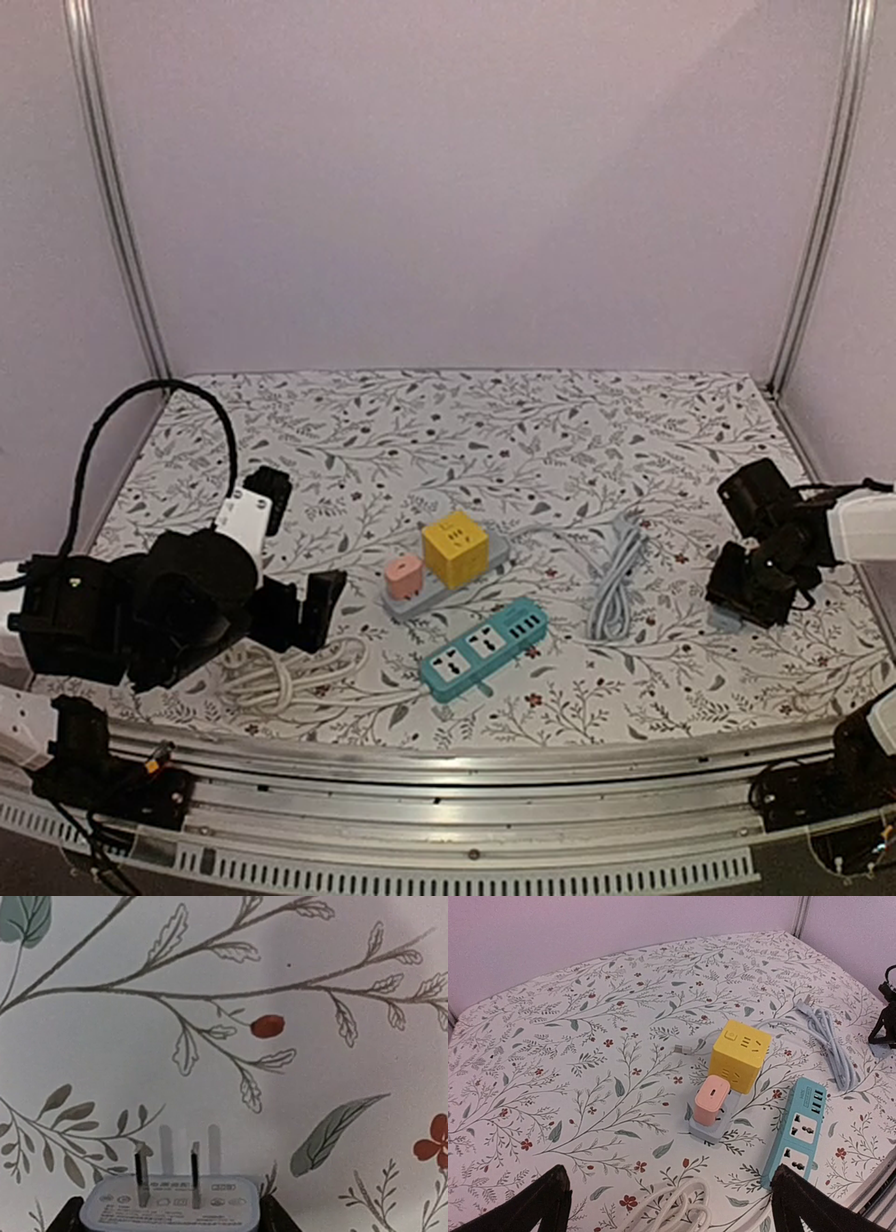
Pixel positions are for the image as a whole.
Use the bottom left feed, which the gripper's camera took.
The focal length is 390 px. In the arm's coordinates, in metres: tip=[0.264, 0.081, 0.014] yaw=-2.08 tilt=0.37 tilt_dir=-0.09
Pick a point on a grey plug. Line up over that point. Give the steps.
Grey plug: pixel (168, 1221)
Going straight down, the gripper lands at: (171, 1215)
Error right in the picture ≈ 0.001 m
Error up in the picture ≈ 0.008 m
Picture right, in the arm's axes = (cos(yaw), sin(yaw)) = (cos(-2.08), sin(-2.08)) = (-0.487, -0.873)
Picture up, in the arm's axes = (-sin(yaw), cos(yaw)) = (0.873, -0.487)
Move = error right × picture right + error up × picture up = 0.001 × (-0.487, -0.873) + 0.008 × (0.873, -0.487) = (0.006, -0.005) m
Goal = tip + move = (0.264, 0.081) + (0.006, -0.005) = (0.270, 0.076) m
Length of the move = √(0.006² + (-0.005)²) = 0.008 m
Lined up to begin with (within 0.02 m)? 0.008 < 0.02, so yes
